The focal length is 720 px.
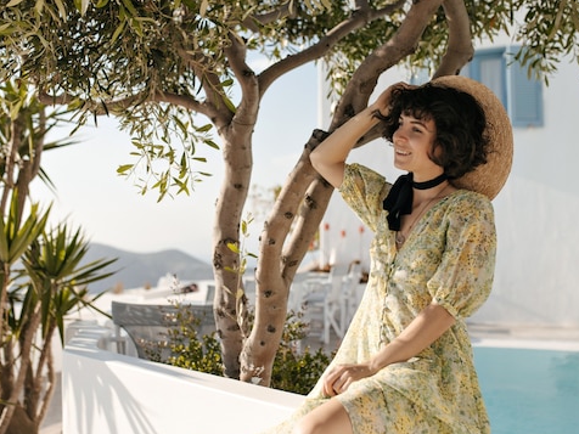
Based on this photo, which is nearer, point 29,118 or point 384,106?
point 384,106

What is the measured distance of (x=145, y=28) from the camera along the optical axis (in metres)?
2.06

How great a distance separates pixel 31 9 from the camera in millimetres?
1893

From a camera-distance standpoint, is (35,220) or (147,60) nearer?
(147,60)

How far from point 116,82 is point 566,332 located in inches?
328

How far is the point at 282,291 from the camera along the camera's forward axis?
3231 mm

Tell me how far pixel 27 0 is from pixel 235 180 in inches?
55.4

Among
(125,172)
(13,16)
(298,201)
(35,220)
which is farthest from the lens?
(35,220)

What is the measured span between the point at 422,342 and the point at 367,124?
78 cm

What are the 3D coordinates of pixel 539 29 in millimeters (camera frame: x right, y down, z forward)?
(1181, -886, 3402)

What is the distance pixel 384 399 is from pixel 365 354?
1.07 feet

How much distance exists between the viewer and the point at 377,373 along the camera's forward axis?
1.88m

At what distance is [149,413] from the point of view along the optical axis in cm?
300

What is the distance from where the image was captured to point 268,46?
4140mm

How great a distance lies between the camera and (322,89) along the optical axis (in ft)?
34.8

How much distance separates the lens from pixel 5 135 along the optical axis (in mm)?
4794

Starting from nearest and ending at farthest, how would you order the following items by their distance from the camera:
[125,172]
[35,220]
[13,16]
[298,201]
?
[13,16]
[125,172]
[298,201]
[35,220]

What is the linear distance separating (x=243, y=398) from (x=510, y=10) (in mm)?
2260

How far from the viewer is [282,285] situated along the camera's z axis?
3244 millimetres

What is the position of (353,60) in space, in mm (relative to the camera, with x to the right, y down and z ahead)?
(391, -960, 4381)

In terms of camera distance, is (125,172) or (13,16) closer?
(13,16)

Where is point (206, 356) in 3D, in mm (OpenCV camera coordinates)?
(-454, 762, 3895)

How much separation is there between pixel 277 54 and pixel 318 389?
2.60m
